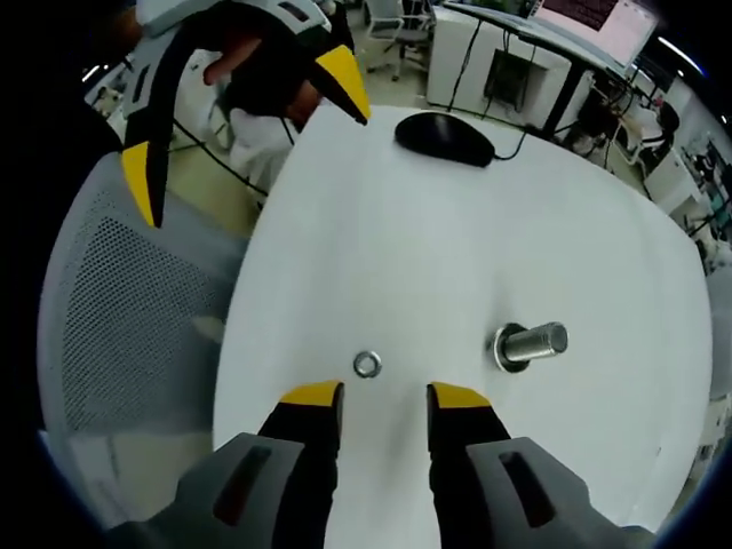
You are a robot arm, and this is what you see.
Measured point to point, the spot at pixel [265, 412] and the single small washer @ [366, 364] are 9 centimetres apart.
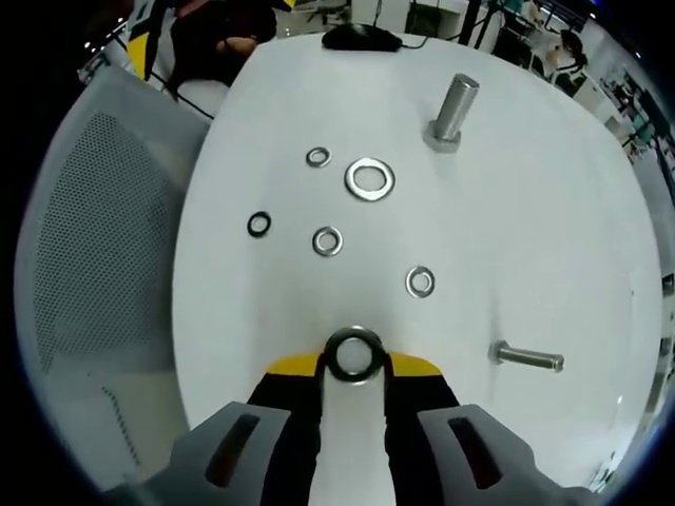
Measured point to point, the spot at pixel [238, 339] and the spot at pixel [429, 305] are 12 centimetres apart.
